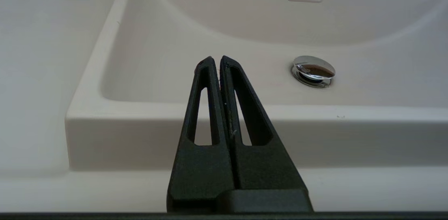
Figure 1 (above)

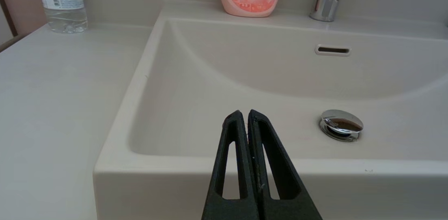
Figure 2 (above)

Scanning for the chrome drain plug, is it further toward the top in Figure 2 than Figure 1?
no
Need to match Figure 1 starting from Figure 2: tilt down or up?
down
